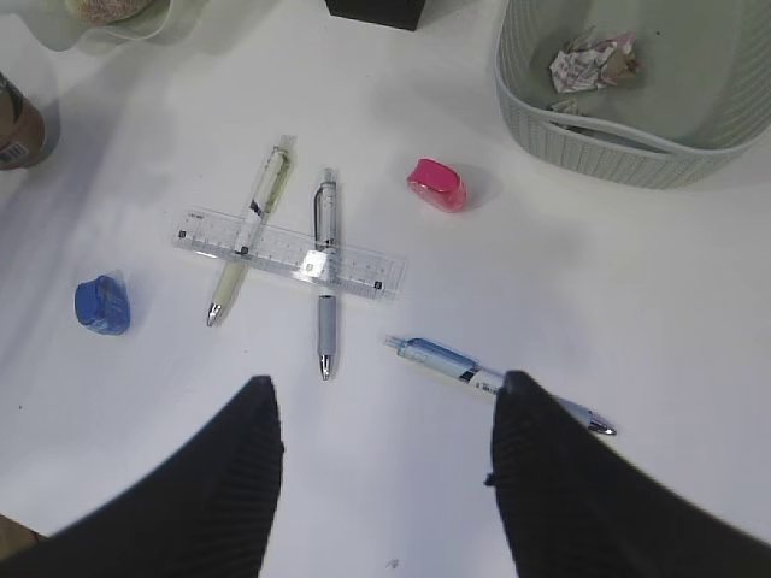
Considering only the image's vertical axis, to reach the pink sharpener at x=435, y=181, which way does the blue-grey pen at x=431, y=355 need to move?
Answer: up
is the pink sharpener at x=435, y=181 narrow enough for a gripper opening of 70 millimetres?
Answer: yes
